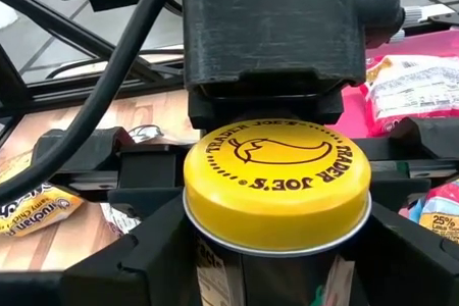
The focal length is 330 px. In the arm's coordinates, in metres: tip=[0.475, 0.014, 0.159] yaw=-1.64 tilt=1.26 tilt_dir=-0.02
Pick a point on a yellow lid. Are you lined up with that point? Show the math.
Yellow lid: at (276, 191)
Where the gripper would land, going straight down: (276, 208)
Gap right in the picture ≈ 0.001 m
Gap up in the picture ≈ -0.022 m, ignoring height (the point only appears above the landing spot because of the viewpoint)
Picture right, in the arm's axes = (cos(yaw), sin(yaw)) = (cos(-1.64), sin(-1.64)) = (-0.069, -0.998)
Picture up, in the arm's axes = (-sin(yaw), cos(yaw)) = (0.998, -0.069)
Move = gap right * picture right + gap up * picture up = 0.001 * (-0.069, -0.998) + (-0.022) * (0.998, -0.069) = (-0.022, 0.001) m
New position = tip + move = (0.475, 0.014) + (-0.022, 0.001) = (0.453, 0.015) m
Distance to move = sqrt((-0.022)^2 + 0.001^2) = 0.022 m
Lined up (within 0.02 m)? 0.022 >= 0.02, so no
